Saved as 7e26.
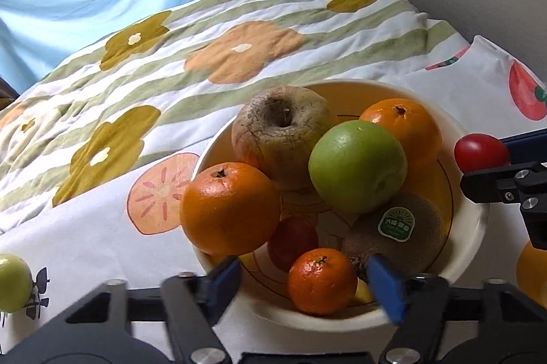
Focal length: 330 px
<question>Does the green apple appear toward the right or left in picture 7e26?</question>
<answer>right</answer>
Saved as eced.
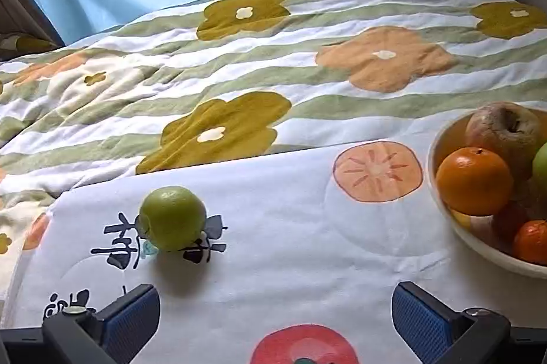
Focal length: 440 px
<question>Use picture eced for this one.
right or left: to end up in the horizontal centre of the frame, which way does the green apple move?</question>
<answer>right</answer>
